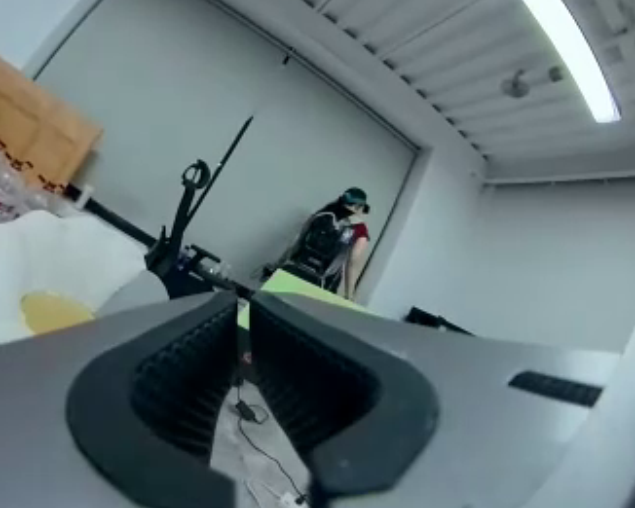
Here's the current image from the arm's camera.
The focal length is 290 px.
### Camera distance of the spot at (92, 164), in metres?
It's roughly 1.677 m from the lens.

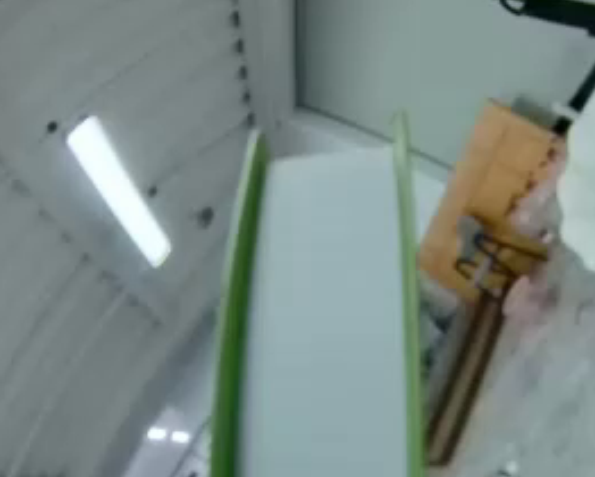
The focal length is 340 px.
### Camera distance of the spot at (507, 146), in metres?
It's roughly 2.057 m from the lens.

